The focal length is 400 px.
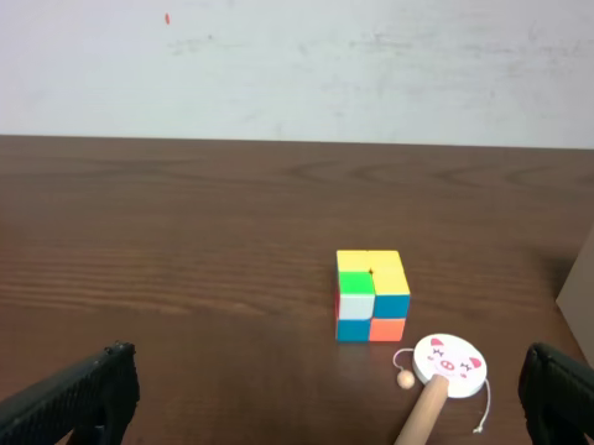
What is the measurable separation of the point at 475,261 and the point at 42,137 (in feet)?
2.109

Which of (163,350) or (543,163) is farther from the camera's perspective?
(543,163)

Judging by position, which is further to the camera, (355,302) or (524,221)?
(524,221)

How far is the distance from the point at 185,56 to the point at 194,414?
473 millimetres

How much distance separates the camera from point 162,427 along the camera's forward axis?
0.254 meters

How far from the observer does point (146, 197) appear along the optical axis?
0.487m

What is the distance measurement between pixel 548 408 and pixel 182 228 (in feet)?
1.286

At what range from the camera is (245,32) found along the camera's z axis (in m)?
0.540

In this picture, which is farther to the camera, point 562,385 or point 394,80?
point 394,80

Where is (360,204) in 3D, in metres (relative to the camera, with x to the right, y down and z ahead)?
(0.075, -0.021, 0.469)

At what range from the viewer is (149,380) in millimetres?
282

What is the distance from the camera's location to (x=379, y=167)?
0.545 metres

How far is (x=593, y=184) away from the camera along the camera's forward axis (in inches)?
19.79

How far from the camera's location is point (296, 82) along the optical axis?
571 mm

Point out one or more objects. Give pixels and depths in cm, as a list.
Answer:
- plain white wall (444, 62): 54.0 cm

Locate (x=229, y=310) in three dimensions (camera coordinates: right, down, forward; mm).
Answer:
(-55, 72, 333)

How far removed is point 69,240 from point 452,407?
380 mm

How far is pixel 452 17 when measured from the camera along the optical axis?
1.668ft
